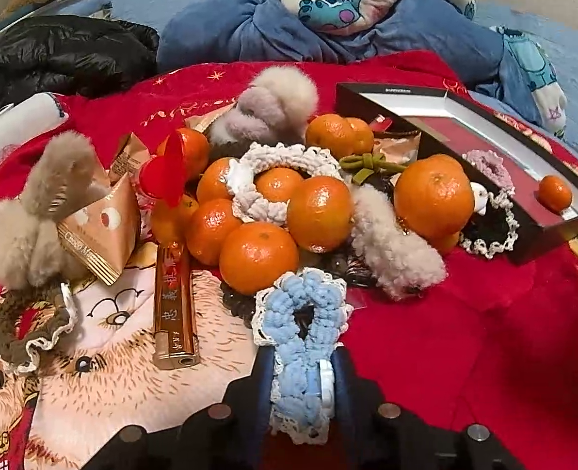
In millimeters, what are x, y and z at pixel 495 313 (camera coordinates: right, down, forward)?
(118, 41, 136)

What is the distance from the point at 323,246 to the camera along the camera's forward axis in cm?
14.2

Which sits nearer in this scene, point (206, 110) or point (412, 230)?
point (412, 230)

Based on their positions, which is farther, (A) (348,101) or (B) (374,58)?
(B) (374,58)

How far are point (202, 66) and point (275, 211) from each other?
548 mm

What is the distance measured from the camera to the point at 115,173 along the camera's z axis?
0.22 metres

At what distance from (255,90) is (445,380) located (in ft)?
0.74

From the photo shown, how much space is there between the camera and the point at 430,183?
131mm

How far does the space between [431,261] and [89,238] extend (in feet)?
0.57

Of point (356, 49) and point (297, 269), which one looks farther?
point (356, 49)

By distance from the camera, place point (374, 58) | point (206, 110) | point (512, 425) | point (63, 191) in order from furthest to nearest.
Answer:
point (374, 58) → point (206, 110) → point (63, 191) → point (512, 425)

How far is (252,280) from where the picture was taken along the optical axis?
0.13 m

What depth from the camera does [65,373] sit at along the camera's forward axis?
0.10 meters

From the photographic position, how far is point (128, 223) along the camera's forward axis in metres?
0.14

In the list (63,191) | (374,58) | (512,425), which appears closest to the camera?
(512,425)

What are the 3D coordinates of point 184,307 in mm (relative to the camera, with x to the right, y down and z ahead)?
(-52, 34, 136)

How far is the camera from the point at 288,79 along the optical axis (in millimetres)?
211

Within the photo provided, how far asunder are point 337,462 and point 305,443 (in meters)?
0.01

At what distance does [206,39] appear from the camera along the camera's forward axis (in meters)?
0.59

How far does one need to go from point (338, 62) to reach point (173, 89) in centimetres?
43.3

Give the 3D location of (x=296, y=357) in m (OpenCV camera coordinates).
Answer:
(0.002, 0.046, 0.106)

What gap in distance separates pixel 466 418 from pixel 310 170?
16.4 centimetres

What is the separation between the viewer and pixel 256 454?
58 mm
